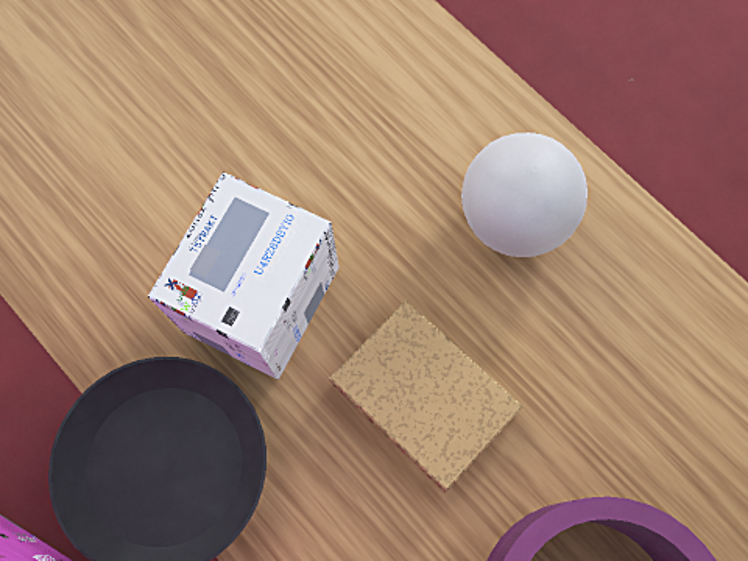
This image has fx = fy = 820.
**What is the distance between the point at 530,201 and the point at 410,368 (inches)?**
3.6 inches

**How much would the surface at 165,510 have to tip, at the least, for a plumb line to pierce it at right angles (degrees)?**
0°

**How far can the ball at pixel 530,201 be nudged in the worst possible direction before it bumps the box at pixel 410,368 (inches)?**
1.7 inches

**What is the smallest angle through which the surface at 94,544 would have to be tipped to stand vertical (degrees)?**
45°

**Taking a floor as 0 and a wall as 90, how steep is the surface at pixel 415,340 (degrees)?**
0°

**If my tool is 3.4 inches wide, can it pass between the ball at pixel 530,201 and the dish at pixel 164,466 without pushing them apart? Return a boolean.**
true

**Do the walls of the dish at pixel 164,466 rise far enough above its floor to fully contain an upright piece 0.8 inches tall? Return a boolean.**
false

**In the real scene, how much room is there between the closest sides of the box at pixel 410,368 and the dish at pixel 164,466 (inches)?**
1.4 inches

